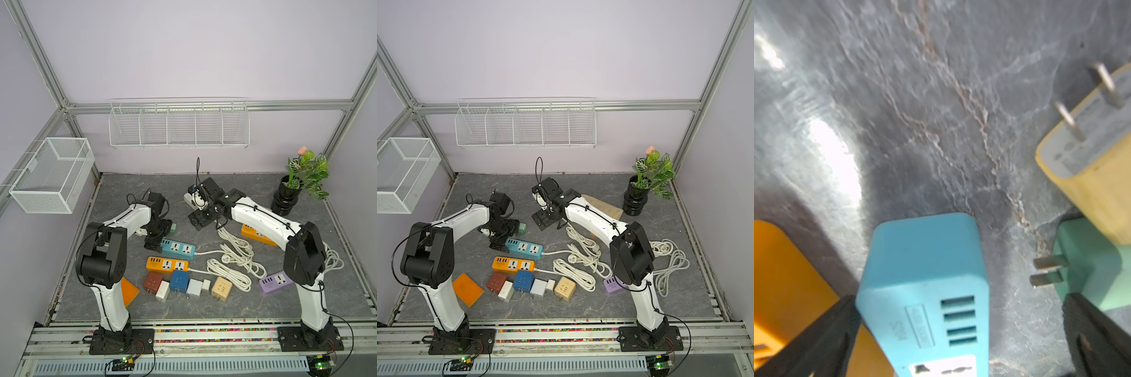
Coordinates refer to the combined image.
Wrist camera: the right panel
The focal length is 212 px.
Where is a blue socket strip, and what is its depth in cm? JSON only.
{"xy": [928, 277], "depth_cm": 7.3}
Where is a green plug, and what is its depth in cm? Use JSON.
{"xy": [1120, 270], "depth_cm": 8.8}
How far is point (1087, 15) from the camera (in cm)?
6.4
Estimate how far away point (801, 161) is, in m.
0.08
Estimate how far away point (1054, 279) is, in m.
0.11
